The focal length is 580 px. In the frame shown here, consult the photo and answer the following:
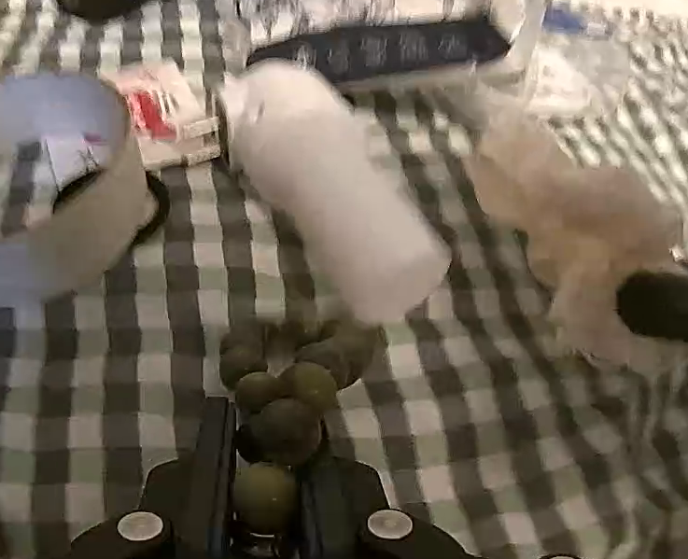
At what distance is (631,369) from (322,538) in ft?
0.439

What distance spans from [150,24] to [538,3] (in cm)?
17.9

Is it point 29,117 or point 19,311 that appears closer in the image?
point 19,311

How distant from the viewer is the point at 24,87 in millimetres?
170

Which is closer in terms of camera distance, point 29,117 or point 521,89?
point 29,117

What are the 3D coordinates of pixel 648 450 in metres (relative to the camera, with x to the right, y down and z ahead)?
(0.108, 0.058, 0.175)

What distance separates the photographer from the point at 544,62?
24.3 centimetres

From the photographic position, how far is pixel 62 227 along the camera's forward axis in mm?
140

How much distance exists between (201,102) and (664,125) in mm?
274

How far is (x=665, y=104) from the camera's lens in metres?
0.327

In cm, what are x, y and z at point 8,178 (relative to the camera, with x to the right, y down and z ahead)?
(-11.9, -3.6, 17.9)

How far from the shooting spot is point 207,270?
17.5cm

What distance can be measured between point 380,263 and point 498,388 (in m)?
0.055

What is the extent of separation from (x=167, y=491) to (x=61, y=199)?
0.416 ft

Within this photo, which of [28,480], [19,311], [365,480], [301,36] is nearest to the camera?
[365,480]

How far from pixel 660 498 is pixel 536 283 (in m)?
0.091

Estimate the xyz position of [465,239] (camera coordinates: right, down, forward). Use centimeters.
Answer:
(4.5, -1.5, 21.1)

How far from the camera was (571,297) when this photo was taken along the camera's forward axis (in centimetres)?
16.3

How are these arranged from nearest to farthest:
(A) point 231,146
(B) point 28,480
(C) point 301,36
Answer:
(B) point 28,480
(A) point 231,146
(C) point 301,36

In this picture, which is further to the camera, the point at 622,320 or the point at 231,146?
the point at 231,146

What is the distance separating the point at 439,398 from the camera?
0.167m

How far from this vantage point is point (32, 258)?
13.9 centimetres

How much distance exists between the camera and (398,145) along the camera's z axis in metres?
0.236
